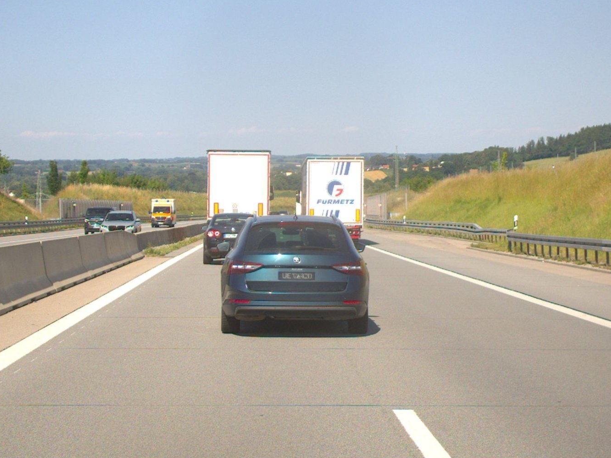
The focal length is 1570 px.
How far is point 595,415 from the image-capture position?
465 inches

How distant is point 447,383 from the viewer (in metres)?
14.0

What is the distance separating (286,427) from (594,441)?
7.02 ft

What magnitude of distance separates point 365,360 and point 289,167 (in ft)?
153

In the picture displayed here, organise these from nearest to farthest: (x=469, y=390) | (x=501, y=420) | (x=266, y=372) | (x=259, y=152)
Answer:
(x=501, y=420)
(x=469, y=390)
(x=266, y=372)
(x=259, y=152)

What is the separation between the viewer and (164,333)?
19.1 m

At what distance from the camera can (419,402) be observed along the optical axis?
41.3 ft

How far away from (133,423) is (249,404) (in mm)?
1375

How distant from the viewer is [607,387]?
13.7m

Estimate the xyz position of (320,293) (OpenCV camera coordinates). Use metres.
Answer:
(0.17, 0.69, 16.88)

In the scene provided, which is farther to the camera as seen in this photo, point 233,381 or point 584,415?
point 233,381

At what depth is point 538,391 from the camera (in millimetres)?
13412

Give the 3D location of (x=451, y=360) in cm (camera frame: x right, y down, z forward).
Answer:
(150, 134, 1611)

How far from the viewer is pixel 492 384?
13.9m

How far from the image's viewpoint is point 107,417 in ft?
37.9

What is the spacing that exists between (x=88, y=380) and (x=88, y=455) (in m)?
4.29

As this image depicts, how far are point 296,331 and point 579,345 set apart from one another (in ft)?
12.3

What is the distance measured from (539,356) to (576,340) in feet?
7.38

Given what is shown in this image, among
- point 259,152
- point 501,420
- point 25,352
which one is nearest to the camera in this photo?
point 501,420

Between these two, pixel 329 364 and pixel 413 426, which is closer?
pixel 413 426

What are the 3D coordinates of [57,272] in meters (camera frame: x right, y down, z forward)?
(-4.66, 0.82, 29.38)

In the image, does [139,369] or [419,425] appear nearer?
[419,425]

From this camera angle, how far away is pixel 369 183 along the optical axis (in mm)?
69178
